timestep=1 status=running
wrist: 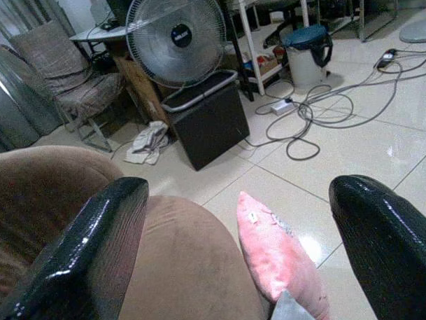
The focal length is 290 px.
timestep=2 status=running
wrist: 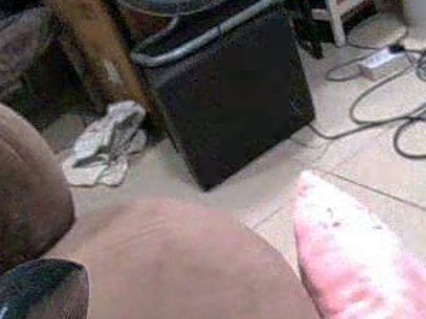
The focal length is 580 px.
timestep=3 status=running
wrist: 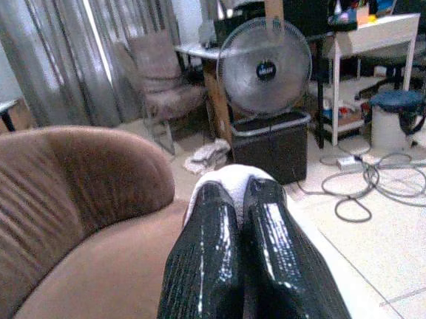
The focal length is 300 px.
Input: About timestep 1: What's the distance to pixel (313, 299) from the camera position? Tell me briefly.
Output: About 61.4 cm.
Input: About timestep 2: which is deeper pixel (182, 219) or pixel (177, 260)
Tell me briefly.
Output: Pixel (182, 219), by depth.
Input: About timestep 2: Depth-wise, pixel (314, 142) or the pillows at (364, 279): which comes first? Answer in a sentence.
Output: I'd say the pillows at (364, 279).
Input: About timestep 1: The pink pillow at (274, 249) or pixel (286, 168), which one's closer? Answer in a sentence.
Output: The pink pillow at (274, 249) is in front.
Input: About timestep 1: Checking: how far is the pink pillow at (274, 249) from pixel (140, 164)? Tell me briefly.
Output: 123.6 cm or so.
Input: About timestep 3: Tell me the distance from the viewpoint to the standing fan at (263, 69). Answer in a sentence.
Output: The camera is 140.6 cm from the standing fan at (263, 69).
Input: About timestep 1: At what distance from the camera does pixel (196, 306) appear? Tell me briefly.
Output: 49.7 cm or so.
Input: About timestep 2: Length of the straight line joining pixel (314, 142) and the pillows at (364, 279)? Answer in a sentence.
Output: I'd say 93.2 cm.
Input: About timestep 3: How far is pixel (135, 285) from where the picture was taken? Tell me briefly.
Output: Around 66.1 cm.
